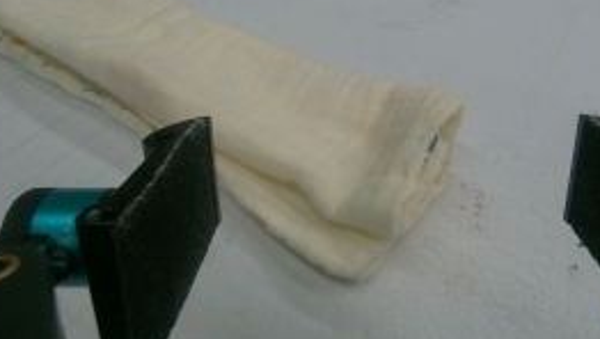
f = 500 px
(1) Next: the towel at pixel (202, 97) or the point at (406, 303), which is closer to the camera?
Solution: point at (406, 303)
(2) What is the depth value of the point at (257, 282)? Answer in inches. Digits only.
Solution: 6.7
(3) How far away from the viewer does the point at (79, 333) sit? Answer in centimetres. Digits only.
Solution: 15.9
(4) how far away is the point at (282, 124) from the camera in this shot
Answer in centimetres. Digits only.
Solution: 19.1
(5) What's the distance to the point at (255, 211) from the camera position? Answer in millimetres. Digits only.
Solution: 179
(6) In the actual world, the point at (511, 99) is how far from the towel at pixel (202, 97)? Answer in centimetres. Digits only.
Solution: 14.5
